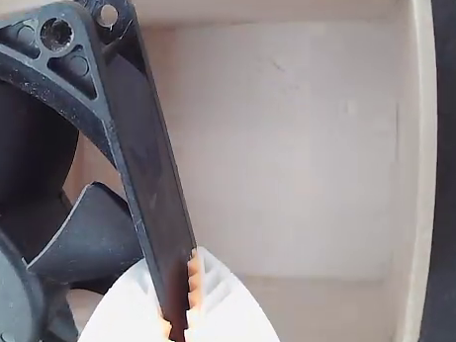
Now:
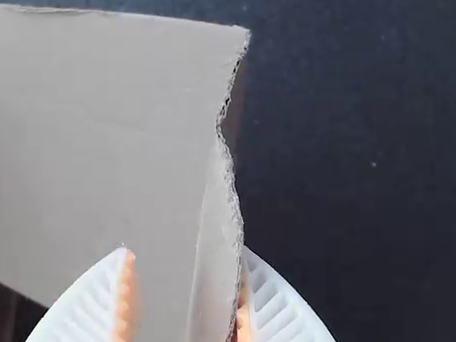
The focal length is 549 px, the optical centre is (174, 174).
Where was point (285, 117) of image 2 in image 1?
out of view
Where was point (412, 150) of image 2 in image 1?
out of view
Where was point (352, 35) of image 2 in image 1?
out of view
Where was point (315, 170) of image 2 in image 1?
out of view
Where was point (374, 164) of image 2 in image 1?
out of view
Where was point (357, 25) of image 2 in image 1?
out of view
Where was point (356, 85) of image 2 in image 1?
out of view
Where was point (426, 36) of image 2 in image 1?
out of view
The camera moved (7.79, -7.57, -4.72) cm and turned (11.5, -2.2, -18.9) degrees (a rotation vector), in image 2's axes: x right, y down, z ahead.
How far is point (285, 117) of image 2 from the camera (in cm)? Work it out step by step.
In image 1: out of view, so can't triangulate
Estimated depth ≈ 29.2 cm
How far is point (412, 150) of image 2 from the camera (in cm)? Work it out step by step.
In image 1: out of view, so can't triangulate
Estimated depth ≈ 26.2 cm
